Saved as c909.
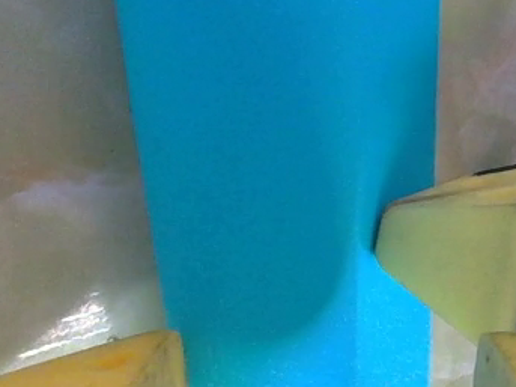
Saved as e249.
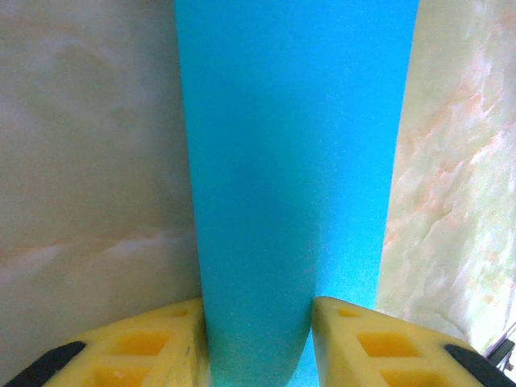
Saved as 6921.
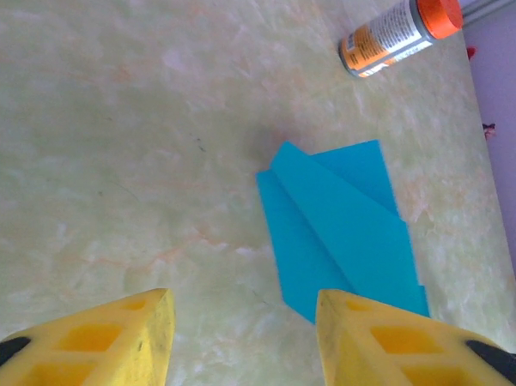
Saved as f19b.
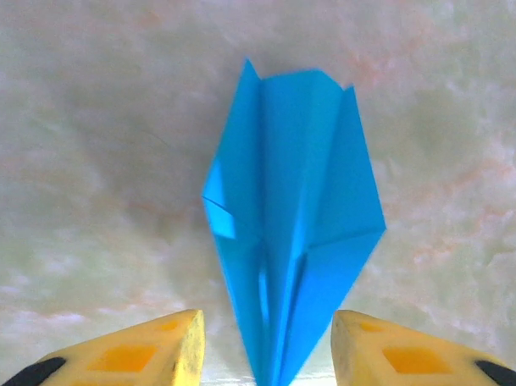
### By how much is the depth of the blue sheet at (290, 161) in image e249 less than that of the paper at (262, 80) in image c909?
3.9 cm

